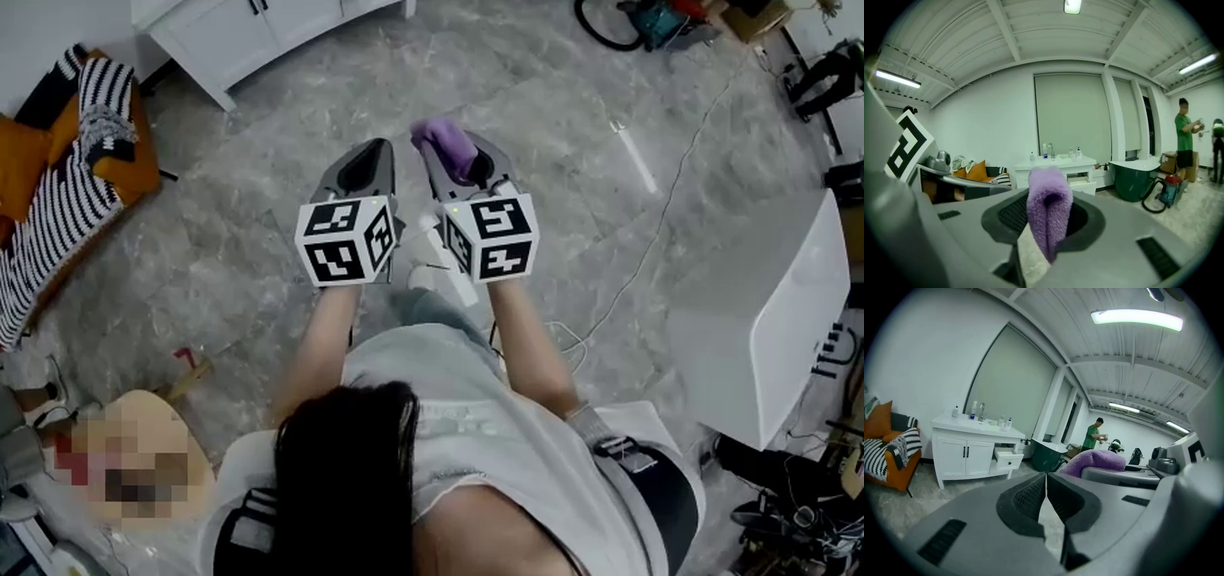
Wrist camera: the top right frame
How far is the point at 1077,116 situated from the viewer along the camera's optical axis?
1.51m

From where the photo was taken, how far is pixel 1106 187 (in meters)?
1.34

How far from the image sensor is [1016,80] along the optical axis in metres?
1.40

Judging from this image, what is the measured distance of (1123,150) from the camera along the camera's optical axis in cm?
131.6

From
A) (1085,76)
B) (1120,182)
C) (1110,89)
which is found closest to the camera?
(1120,182)

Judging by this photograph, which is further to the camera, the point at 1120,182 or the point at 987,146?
the point at 987,146

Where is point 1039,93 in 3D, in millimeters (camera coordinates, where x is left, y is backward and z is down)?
(86, -1523, -980)

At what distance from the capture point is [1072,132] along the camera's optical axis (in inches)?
60.28

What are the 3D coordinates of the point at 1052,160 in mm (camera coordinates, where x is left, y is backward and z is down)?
(-131, -1254, 242)

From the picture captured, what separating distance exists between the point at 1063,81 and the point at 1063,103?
48.9cm

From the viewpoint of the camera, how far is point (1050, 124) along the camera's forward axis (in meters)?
1.54

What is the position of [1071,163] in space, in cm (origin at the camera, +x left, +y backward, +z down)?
(-30.8, -91.4, 21.3)

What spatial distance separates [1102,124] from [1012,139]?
5.725 feet

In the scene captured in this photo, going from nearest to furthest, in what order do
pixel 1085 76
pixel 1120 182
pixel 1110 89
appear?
pixel 1120 182 < pixel 1110 89 < pixel 1085 76

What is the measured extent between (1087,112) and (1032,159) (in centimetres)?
133.8

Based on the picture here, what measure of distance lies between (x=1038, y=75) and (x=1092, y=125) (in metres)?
1.49

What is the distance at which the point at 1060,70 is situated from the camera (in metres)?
1.42

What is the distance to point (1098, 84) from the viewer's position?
1445 mm

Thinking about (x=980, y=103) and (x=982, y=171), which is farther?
(x=980, y=103)

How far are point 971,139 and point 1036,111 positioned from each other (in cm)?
148.4

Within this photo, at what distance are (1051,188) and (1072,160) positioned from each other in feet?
3.94

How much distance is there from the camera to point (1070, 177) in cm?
98.3

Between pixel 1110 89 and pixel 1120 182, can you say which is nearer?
pixel 1120 182
